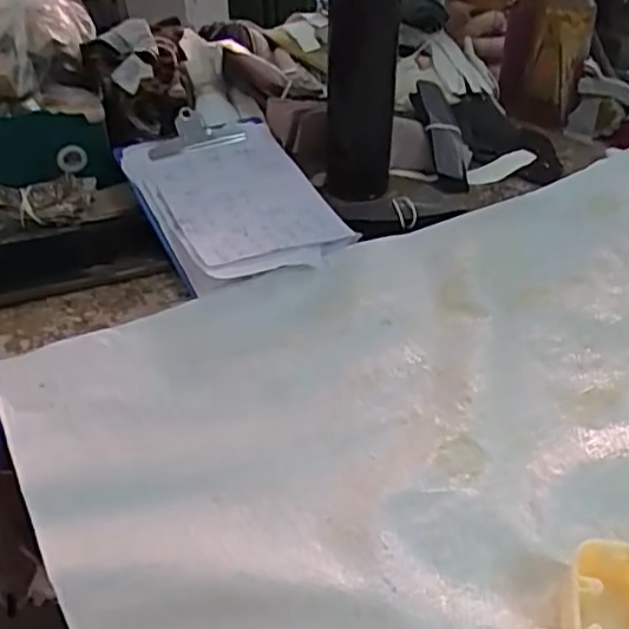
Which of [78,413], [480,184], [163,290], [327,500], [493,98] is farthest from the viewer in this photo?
[493,98]

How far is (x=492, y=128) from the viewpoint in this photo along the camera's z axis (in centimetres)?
84.1

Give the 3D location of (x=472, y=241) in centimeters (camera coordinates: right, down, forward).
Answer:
(14.3, -6.6, 61.0)

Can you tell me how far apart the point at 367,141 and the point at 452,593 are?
46.3cm

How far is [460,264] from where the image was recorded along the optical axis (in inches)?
22.71

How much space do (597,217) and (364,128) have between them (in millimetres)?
244

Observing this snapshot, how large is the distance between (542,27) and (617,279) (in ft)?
1.320

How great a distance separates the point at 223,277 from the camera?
0.546m

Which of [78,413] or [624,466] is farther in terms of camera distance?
[78,413]

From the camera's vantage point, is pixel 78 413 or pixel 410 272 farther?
pixel 410 272

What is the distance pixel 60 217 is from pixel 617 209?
0.521 metres

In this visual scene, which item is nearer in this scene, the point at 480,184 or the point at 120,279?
the point at 120,279

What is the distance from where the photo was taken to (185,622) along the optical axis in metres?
0.333

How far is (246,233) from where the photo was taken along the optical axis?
57.5cm

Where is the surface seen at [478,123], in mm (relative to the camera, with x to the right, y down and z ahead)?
(202, -236, 831)

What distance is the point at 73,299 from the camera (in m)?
0.548

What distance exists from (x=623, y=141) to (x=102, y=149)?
58.3cm

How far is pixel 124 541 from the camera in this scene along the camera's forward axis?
14.69 inches

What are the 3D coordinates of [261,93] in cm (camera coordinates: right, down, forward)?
(-5.4, -22.9, 71.8)

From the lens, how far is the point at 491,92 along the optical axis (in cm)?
85.8

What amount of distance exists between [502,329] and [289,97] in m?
0.341

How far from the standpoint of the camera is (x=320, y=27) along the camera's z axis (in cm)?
82.4

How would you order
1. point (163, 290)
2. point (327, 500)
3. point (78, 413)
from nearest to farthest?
point (327, 500) < point (78, 413) < point (163, 290)
